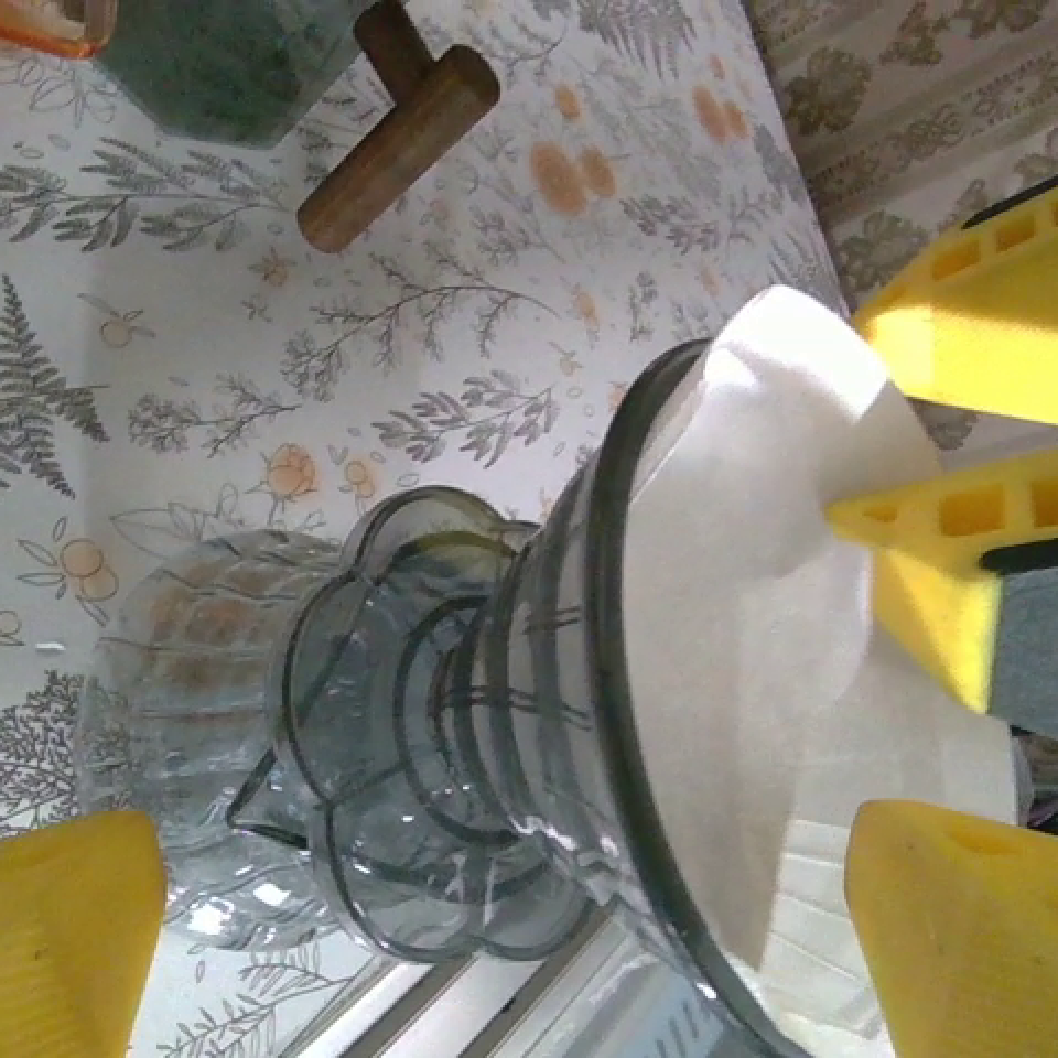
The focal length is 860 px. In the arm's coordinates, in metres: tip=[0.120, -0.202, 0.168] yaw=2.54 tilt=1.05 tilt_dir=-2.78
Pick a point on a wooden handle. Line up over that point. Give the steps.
Wooden handle: pixel (448, 93)
Where the gripper would land: (27, 839)
Error right in the picture ≈ 0.050 m
Error up in the picture ≈ 0.193 m
Picture right, in the arm's axes = (cos(yaw), sin(yaw)) = (cos(2.54), sin(2.54)) = (-0.824, 0.566)
Picture up, in the arm's axes = (-sin(yaw), cos(yaw)) = (-0.566, -0.824)
Move = error right · picture right + error up · picture up = 0.050 · (-0.824, 0.566) + 0.193 · (-0.566, -0.824) = (-0.150, -0.131) m
Goal = tip + move = (0.120, -0.202) + (-0.150, -0.131) = (-0.030, -0.333) m
Length of the move = √((-0.150)² + (-0.131)²) = 0.199 m
Lined up before the move (within 0.02 m)? 0.199 ≥ 0.02, so no
